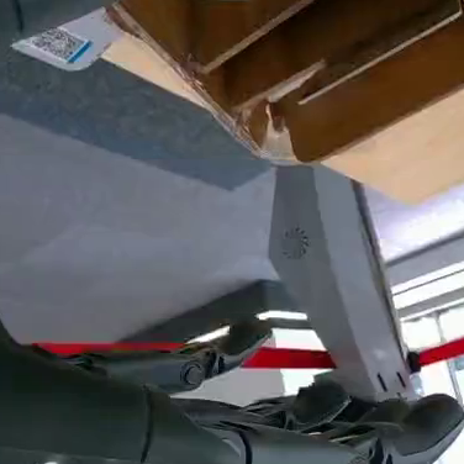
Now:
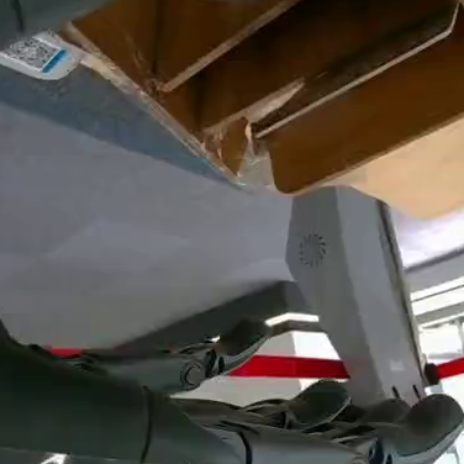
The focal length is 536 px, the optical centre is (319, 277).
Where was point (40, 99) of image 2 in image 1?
[19, 101]
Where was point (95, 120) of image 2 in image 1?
[74, 120]
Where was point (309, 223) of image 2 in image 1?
[291, 218]
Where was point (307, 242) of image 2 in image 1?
[290, 236]
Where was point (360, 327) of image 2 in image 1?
[345, 317]
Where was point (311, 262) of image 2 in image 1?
[294, 255]
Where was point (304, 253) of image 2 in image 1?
[286, 247]
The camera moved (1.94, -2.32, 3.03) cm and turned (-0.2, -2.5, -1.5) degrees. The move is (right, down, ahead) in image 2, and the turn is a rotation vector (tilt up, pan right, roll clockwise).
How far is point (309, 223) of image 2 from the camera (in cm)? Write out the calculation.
Match in image 1: (291, 218)
Lens distortion: small
Corrected for the turn = (291, 218) rotated by (0.2, 2.5, 1.5) degrees = (316, 216)
Shift in x = 316 - 309 = 7 px, too small to triangulate
Depth by eye: about 147.7 cm
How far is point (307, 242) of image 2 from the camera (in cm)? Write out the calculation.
Match in image 1: (290, 236)
Lens distortion: small
Corrected for the turn = (290, 236) rotated by (0.2, 2.5, 1.5) degrees = (315, 234)
Shift in x = 315 - 307 = 8 px, too small to triangulate
Depth by eye: about 147.1 cm
